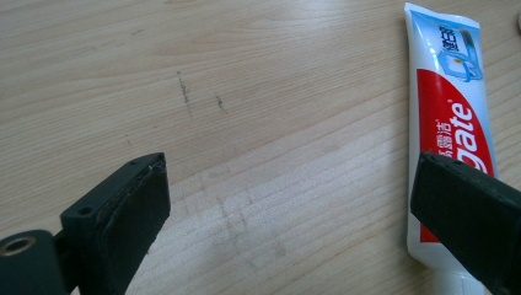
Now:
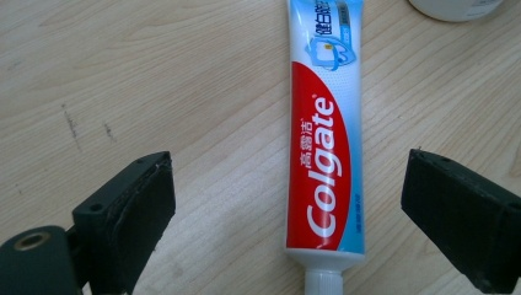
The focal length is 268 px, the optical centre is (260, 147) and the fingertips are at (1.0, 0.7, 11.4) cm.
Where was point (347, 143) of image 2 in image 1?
[487, 148]
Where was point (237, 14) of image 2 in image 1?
[352, 23]
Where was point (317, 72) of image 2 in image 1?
[451, 80]
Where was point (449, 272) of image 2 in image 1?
out of view
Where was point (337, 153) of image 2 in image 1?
[480, 155]
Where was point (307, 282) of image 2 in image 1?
[442, 283]
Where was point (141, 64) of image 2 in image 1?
[257, 50]
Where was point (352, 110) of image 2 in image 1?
[486, 120]
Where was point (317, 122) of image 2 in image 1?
[456, 124]
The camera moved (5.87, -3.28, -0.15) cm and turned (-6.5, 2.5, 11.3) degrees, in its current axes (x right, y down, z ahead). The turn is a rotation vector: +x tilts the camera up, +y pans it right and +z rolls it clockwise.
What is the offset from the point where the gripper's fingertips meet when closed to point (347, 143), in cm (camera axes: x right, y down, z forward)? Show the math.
In image 1: (487, 148)
Lens distortion: small
Corrected for the turn = (487, 148) rotated by (6.5, -2.5, -11.3) degrees = (464, 76)
Disparity in x = 464 − 347 = 117 px
Pixels from centre = 464 − 260 = 204 px
Depth = (focal length × move right − pixels from centre × move ahead) / disparity = (268 × 5.87 − 204 × (-0.15)) / 117 = (1573.16 − (-30.6)) / 117 = 1603.76 / 117 = 13.7 cm
Right of the camera = (x − centre x) × depth / focal length = (347 − 260) × 13.7 / 268 = 4.4 cm
Down from the camera = (y − centre y) × depth / focal length = (143 − 147) × 13.7 / 268 = -0.2 cm
From the fingertips = (right, down, depth) − fingertips = (4.4, -0.2, 13.7) − (1.0, 0.7, 11.4) = (3.4, -0.9, 2.3) cm
Would the fingertips close on that exact spot? no
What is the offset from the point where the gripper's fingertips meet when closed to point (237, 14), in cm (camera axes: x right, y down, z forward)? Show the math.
In image 1: (352, 23)
Lens distortion: small
Corrected for the turn = (352, 23) rotated by (6.5, -2.5, -11.3) degrees = (314, -30)
Disparity in x = 314 − 237 = 77 px
Pixels from centre = 314 − 260 = 54 px
Depth = (focal length × move right − pixels from centre × move ahead) / disparity = (268 × 5.87 − 54 × (-0.15)) / 77 = (1573.16 − (-8.1)) / 77 = 1581.26 / 77 = 20.5 cm
Right of the camera = (x − centre x) × depth / focal length = (237 − 260) × 20.5 / 268 = -1.8 cm
Down from the camera = (y − centre y) × depth / focal length = (14 − 147) × 20.5 / 268 = -10.2 cm
From the fingertips = (right, down, depth) − fingertips = (-1.8, -10.2, 20.5) − (1.0, 0.7, 11.4) = (-2.8, -10.9, 9.1) cm
Would the fingertips close on that exact spot? no
